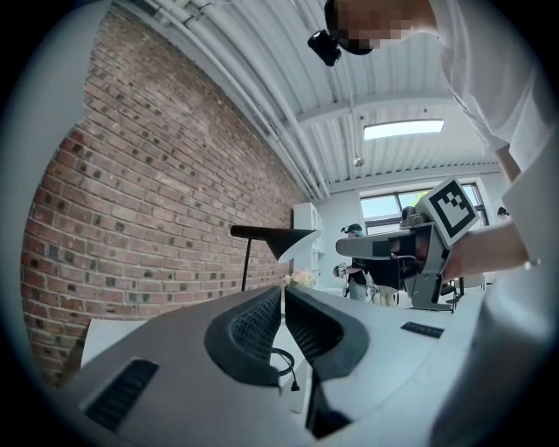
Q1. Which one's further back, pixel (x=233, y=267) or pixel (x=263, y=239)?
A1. Pixel (x=233, y=267).

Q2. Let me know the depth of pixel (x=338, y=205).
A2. 2.82 metres.

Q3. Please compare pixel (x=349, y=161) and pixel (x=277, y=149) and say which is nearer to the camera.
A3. Pixel (x=277, y=149).

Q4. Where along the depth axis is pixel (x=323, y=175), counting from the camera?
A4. 2.74 metres.

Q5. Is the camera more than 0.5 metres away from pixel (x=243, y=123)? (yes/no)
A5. Yes.

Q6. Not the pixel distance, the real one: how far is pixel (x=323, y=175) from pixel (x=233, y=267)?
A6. 2.62 metres.

